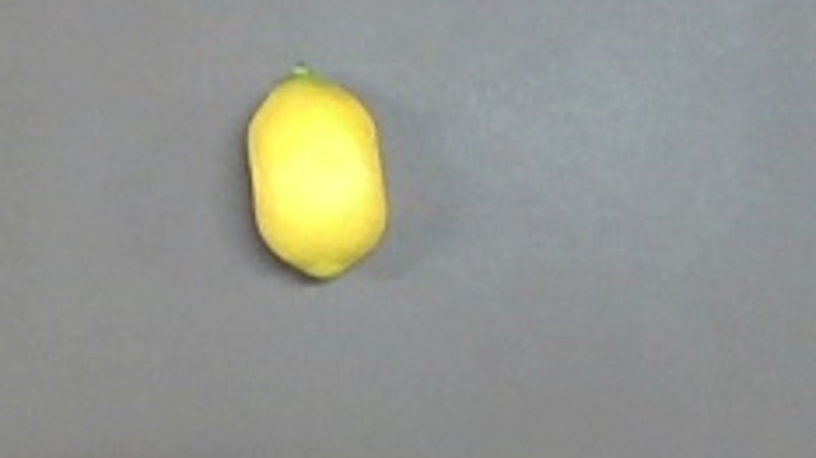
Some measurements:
**Planning a pinch grasp: is the lemon narrower than the 3.8 cm finger gap?
a: No
b: Yes**
a: No

**Check the length of the lemon.
a: 9.0 cm
b: 2.9 cm
c: 5.1 cm
d: 1.6 cm**
a: 9.0 cm

**Camera-to-lemon range?
a: 56.1 cm
b: 38.1 cm**
a: 56.1 cm

